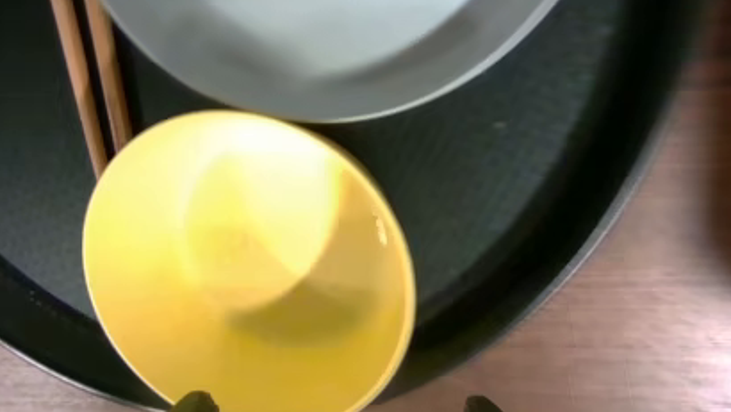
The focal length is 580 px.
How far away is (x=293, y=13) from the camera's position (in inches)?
8.21

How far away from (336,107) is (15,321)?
194mm

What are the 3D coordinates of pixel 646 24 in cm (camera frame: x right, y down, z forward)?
(8.8, -5.7, 18.6)

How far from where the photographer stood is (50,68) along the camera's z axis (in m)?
0.236

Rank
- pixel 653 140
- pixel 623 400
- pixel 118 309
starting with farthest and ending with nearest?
pixel 623 400, pixel 118 309, pixel 653 140

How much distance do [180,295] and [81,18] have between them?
119 mm

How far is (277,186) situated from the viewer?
22.9 cm

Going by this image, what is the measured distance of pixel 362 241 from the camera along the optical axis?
227mm

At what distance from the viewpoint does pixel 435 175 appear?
0.219 m

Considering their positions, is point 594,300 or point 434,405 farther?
point 434,405

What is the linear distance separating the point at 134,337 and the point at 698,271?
210 mm

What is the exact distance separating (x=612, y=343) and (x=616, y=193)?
2.75 inches

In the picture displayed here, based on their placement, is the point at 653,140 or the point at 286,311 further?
the point at 286,311

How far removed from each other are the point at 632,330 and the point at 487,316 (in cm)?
5.6

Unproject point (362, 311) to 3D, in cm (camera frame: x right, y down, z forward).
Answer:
(-0.1, 4.2, 23.3)

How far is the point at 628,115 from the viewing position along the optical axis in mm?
192

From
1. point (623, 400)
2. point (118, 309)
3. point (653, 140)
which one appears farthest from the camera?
point (623, 400)

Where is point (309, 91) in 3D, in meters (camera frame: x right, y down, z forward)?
(-0.021, -0.041, 0.210)

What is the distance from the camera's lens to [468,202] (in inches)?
8.65

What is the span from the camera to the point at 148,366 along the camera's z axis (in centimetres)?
21.7

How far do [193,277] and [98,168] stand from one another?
61mm

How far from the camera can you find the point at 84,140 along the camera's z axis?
24.3 cm

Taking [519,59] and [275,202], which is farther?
[275,202]
